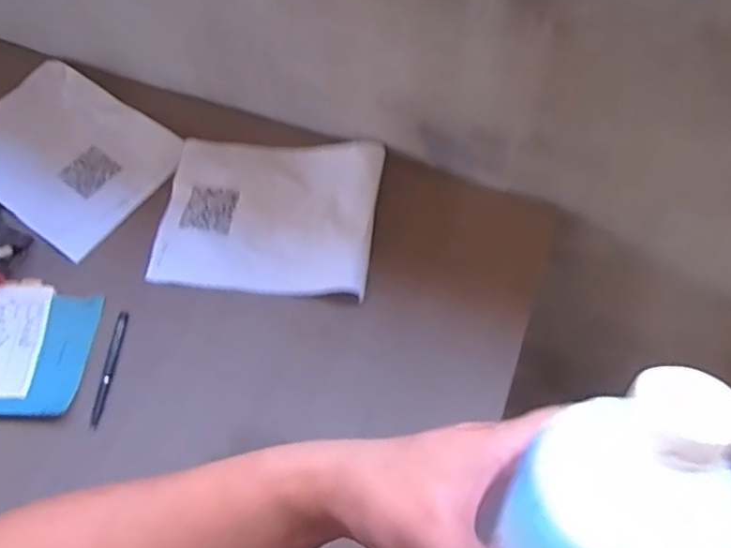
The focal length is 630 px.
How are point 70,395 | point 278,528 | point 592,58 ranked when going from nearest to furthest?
point 278,528, point 592,58, point 70,395

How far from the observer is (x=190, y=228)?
0.775 metres

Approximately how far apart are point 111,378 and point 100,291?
0.109m

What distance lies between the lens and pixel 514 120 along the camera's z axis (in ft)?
2.258

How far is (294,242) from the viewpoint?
0.757m

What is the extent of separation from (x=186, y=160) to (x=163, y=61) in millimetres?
129

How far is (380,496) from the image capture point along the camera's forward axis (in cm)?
28.8

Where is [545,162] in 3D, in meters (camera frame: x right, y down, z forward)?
(0.212, -0.132, 0.736)

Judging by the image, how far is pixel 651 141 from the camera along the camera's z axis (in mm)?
654

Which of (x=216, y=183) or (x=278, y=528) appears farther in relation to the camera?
(x=216, y=183)

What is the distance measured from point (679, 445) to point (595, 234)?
62.4 centimetres

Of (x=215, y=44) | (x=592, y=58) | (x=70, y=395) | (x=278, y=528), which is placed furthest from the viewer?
(x=215, y=44)

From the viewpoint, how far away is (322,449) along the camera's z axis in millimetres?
331

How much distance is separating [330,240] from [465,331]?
0.686 feet

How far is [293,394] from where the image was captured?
29.09 inches

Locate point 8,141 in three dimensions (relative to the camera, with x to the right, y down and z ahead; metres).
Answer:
(-0.470, -0.175, 0.820)

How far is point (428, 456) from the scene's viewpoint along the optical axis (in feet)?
0.985

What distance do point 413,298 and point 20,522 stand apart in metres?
0.523

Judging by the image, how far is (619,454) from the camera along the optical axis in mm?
240

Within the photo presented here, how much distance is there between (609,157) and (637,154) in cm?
3.0

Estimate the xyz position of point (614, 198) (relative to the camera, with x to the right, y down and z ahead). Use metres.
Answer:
(0.296, -0.091, 0.748)

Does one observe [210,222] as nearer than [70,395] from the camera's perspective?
No

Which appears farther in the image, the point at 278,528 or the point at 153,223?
the point at 153,223
